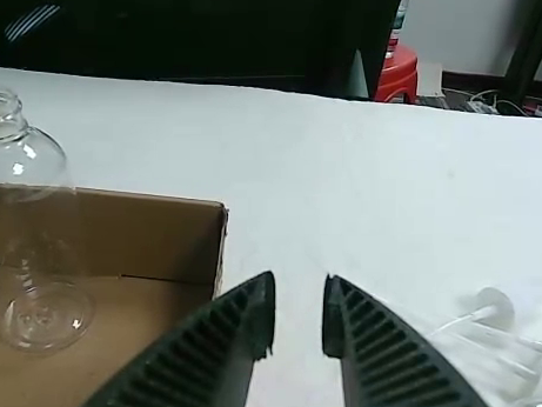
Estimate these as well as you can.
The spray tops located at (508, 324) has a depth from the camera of 0.30 meters.
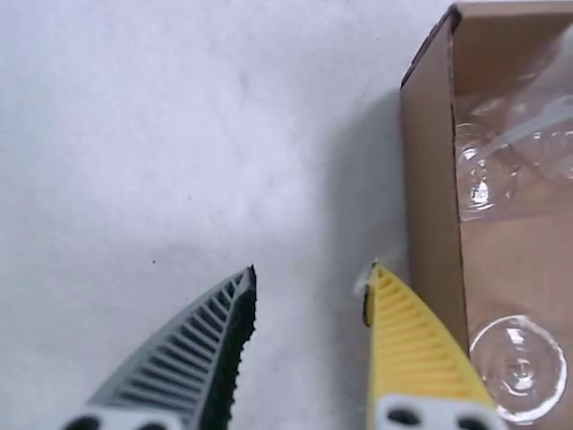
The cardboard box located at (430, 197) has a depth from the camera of 0.14 meters.
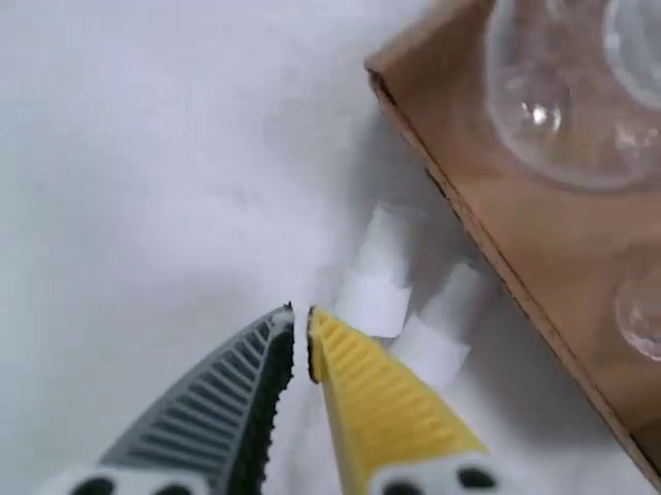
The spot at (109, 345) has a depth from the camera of 0.20 meters.
